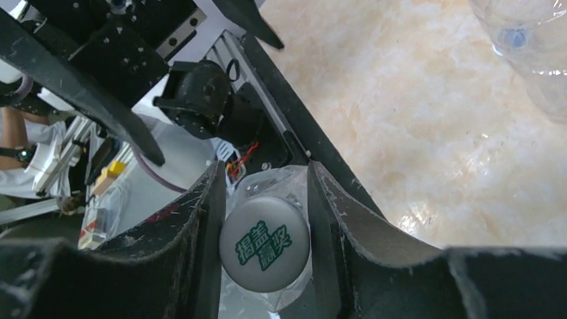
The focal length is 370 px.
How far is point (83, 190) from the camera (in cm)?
145.9
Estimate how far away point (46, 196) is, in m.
1.34
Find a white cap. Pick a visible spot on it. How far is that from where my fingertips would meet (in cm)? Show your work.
Where the fingertips would meet: pixel (270, 169), depth ~ 14.9 cm
White cap: pixel (265, 235), depth ~ 11.7 cm
Ahead = object depth - fingertip depth = 11.7 - 14.9 = -3.2 cm
Right of the fingertips ~ -0.1 cm
Down from the fingertips ~ 1.7 cm
Straight-line distance = sqrt(ahead**2 + right**2 + down**2) = sqrt((-3.2)**2 + (-0.1)**2 + 1.7**2) = 3.6 cm
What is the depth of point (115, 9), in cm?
23.2
